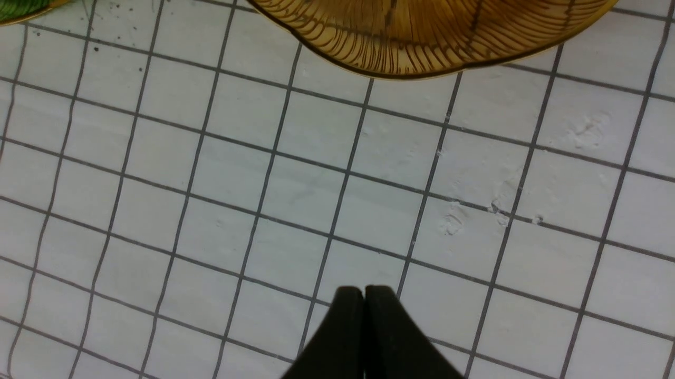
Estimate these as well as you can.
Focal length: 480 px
Which is the more faraway one, point (99,230) or point (626,20)?
a. point (626,20) b. point (99,230)
Answer: b.
Which is the more faraway one, point (349,223) or point (5,282)?
a. point (349,223) b. point (5,282)
Answer: b.
Judging from the image, how far is point (99,230) from point (148,296)?
a. 331 millimetres b. 100 millimetres c. 55 millimetres d. 182 millimetres
Answer: c.
Find the depth of point (196,224).
a. 595 millimetres b. 80 millimetres c. 157 millimetres d. 305 millimetres
Answer: d.
I want to know how far point (148,296) is from the camera.
a. 215 millimetres b. 312 millimetres
Answer: b.
Measure the straight-line distance from point (626,20) to point (349,223).
a. 329 millimetres b. 189 millimetres
Answer: b.
Could you estimate how far point (206,239) is from the camera?
a. 101 millimetres b. 175 millimetres c. 304 millimetres
Answer: c.
